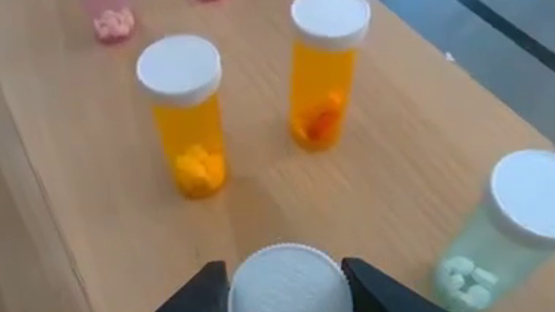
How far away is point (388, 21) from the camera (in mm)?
262

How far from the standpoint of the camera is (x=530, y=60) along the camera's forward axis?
168.3 cm

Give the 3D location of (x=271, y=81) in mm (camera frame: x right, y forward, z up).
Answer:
(-3, 234, 36)

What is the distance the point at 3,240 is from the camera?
1.104ft

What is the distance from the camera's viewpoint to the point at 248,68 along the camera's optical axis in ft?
0.785

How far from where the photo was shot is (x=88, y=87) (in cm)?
22.9

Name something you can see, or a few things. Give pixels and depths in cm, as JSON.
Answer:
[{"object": "green bottle", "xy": [513, 233], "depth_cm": 11.7}]

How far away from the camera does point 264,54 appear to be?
0.245m

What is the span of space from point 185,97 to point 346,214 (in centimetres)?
8.3

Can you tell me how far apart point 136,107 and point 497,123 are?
0.164m

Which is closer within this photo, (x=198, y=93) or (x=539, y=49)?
(x=198, y=93)

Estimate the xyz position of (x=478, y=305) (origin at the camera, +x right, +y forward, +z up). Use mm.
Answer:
(67, 158, -50)

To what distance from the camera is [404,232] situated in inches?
7.29

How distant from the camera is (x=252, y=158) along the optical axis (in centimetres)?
20.5

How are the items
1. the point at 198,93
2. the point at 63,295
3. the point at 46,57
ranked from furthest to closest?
the point at 63,295 → the point at 46,57 → the point at 198,93

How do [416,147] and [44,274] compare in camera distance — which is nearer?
[416,147]

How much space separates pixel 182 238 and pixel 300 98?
0.234 feet
